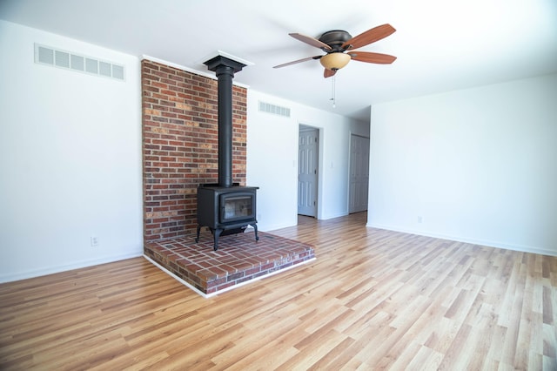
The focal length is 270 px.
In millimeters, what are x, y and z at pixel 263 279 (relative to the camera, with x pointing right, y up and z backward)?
(-158, -973, -2779)

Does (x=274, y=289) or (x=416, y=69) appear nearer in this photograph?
(x=274, y=289)

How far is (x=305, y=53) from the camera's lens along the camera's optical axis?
3.07 m

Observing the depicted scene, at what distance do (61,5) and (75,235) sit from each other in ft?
7.23

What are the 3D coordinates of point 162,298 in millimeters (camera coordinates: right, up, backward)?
(-1016, -986, -2338)

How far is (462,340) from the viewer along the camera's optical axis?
5.99 ft

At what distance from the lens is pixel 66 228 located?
2873 mm

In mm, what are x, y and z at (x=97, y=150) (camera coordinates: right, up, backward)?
(-2059, 400, -3033)

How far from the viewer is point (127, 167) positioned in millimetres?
3268

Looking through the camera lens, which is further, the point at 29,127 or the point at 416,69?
the point at 416,69

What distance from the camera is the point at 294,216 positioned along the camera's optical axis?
17.8 feet

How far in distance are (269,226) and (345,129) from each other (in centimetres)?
321

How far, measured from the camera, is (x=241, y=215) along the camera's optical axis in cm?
337

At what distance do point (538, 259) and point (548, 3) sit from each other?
3116 millimetres

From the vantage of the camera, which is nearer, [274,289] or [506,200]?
[274,289]

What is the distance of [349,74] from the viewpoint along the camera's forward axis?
365cm

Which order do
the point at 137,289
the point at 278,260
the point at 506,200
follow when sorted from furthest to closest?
the point at 506,200
the point at 278,260
the point at 137,289

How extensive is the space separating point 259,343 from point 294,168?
3860mm

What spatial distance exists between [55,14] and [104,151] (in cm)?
133

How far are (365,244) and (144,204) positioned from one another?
3200 mm

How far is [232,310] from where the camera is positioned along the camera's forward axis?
216cm

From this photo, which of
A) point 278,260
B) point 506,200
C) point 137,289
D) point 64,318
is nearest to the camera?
point 64,318

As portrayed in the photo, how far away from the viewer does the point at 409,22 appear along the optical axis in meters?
2.38
